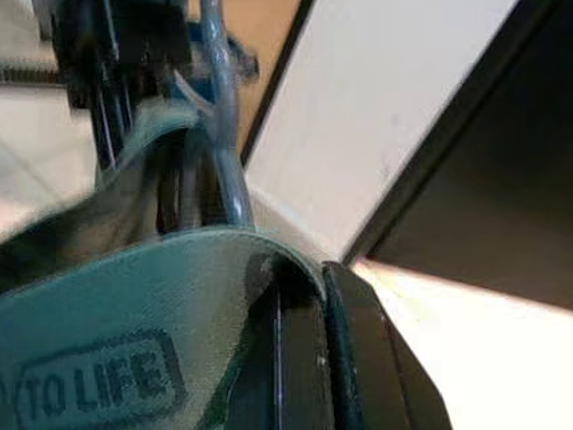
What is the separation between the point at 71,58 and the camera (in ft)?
0.709

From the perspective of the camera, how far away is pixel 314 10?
103.4 centimetres

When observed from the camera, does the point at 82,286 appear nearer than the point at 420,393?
No

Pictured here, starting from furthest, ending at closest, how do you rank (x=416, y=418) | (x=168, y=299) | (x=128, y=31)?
1. (x=128, y=31)
2. (x=168, y=299)
3. (x=416, y=418)

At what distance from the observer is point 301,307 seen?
0.088 m

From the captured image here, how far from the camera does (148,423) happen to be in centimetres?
10.8

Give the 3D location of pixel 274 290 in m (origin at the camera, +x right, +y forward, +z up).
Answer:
(-0.002, 0.093, -0.013)

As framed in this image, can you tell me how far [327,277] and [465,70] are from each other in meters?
0.961

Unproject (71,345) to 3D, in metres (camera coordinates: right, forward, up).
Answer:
(-0.047, 0.115, -0.028)

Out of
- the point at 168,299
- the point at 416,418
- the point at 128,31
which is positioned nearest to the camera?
the point at 416,418

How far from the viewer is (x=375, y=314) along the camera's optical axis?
0.286 feet

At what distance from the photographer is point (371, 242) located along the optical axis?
1177 mm

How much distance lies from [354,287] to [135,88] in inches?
5.94

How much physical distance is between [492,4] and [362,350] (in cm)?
98.5

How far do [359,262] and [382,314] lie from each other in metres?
1.153

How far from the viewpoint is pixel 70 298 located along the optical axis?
0.112 meters

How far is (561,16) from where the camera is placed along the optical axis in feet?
3.069

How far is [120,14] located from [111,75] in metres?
0.025

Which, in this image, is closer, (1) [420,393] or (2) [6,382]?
(1) [420,393]

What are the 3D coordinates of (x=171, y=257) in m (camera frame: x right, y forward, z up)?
(-0.021, 0.098, -0.008)

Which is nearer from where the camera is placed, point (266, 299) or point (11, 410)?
point (266, 299)

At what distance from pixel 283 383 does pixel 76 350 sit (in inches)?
2.43

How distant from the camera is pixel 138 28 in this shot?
0.211 m
